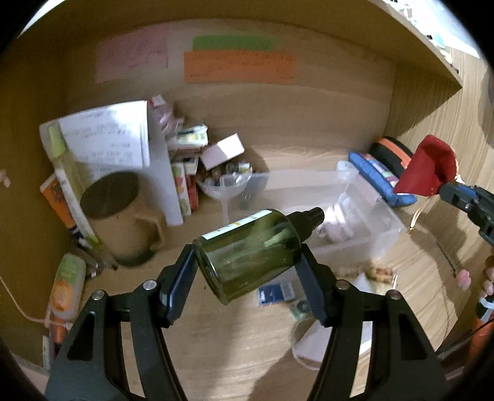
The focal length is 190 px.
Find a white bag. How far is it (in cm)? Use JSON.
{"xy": [318, 343], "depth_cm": 14.1}
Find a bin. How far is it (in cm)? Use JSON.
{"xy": [364, 244], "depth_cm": 20.7}
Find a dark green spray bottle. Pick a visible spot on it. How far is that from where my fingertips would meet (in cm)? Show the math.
Where the fingertips would meet: pixel (246, 248), depth ~ 13.1 cm
Dark green spray bottle: pixel (253, 247), depth ~ 9.0 cm
Forward = object depth - fingertip depth = 9.0 - 13.1 = -4.1 cm
Right of the fingertips ~ 0.3 cm
Down from the fingertips ~ -1.2 cm
Total distance = sqrt(forward**2 + right**2 + down**2) = sqrt((-4.1)**2 + 0.3**2 + (-1.2)**2) = 4.3 cm
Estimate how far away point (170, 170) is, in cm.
24.5
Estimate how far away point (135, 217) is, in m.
0.197
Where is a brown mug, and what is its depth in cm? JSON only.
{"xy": [117, 216], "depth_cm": 17.5}
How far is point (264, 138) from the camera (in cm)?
38.5
